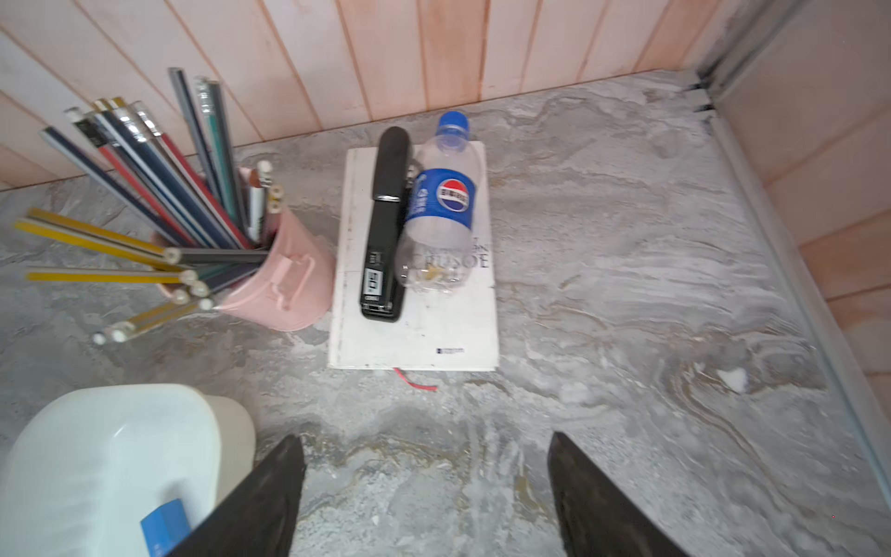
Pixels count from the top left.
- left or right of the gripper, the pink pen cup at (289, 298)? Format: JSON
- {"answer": "left"}
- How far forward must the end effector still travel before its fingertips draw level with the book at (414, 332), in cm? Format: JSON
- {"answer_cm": 16.7}
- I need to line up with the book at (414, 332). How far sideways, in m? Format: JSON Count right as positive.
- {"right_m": -0.014}
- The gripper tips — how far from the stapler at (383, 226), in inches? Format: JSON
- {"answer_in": 7.5}
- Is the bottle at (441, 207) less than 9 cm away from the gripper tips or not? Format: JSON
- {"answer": false}
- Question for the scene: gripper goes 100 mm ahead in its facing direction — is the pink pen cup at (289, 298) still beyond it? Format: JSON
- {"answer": true}
